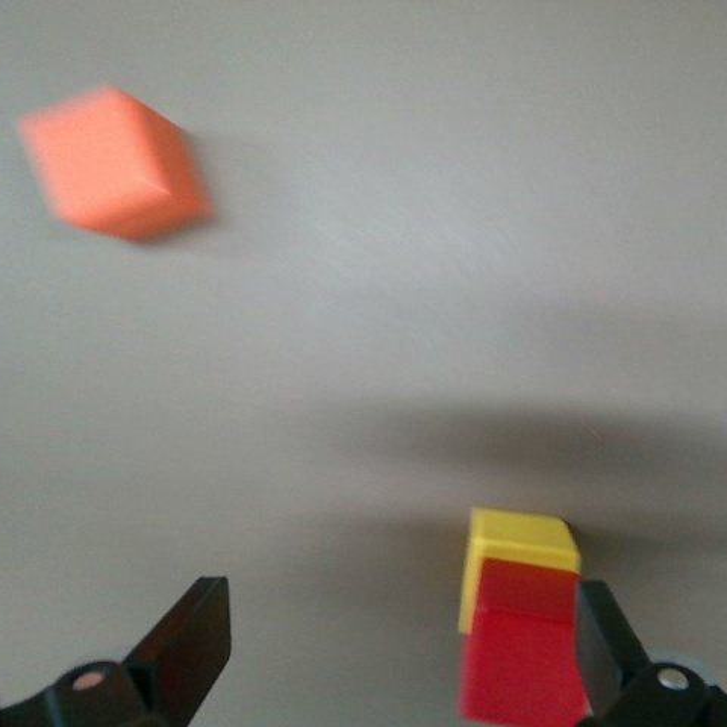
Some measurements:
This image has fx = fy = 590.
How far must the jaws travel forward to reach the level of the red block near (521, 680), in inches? 3
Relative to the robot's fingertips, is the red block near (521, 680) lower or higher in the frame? lower
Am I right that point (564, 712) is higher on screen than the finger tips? no
